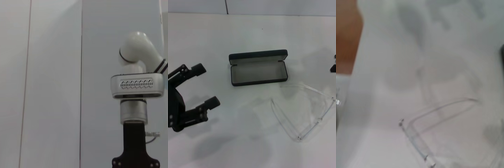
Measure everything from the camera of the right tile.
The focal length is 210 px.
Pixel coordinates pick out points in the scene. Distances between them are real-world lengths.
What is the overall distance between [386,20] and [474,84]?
0.686 ft

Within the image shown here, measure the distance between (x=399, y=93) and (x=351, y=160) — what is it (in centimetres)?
13.4

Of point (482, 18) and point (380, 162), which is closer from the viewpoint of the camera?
point (380, 162)

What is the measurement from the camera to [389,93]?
0.376m

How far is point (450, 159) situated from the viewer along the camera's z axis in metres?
0.351

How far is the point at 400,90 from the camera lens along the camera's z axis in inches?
14.93

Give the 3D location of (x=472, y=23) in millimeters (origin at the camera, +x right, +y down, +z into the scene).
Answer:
(102, -118, 419)

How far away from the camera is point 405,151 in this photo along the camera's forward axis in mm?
351

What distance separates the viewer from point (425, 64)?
0.394 m

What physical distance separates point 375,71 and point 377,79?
1.7 cm

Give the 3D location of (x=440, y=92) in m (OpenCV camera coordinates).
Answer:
(0.037, 0.016, 0.381)

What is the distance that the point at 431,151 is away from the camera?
35.3cm

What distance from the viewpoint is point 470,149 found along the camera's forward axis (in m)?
0.357

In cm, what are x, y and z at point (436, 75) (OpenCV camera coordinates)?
(3.1, -1.5, 38.9)

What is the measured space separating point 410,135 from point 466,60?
6.78 inches

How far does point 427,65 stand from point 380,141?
0.517 ft

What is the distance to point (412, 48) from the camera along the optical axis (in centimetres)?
40.3

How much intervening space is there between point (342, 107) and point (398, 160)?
0.428ft

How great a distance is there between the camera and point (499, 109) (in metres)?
0.378
